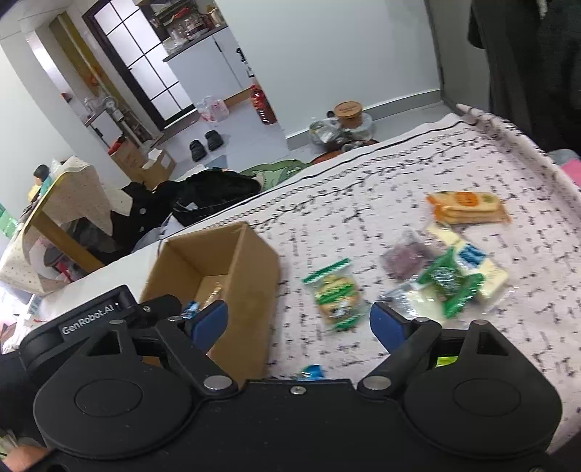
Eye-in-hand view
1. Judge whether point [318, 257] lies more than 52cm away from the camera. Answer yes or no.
No
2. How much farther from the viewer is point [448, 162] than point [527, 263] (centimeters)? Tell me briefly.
Around 12.6cm, I think.
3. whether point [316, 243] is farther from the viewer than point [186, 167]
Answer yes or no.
No
